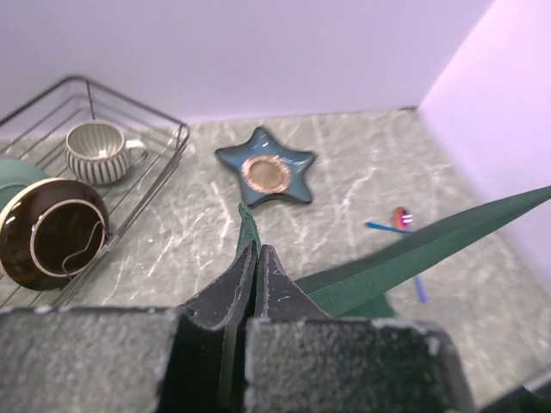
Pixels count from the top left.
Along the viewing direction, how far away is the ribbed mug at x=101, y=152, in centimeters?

It's roughly 60.0 cm from the lens.

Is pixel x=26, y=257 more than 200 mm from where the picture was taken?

Yes

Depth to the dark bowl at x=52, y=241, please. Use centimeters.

44.3 cm, roughly.

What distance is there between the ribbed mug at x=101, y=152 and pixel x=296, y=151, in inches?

Roughly 15.3 in in a straight line.

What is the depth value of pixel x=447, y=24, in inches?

Roughly 30.8 in.

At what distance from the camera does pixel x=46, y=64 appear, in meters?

Roughly 0.554 m.

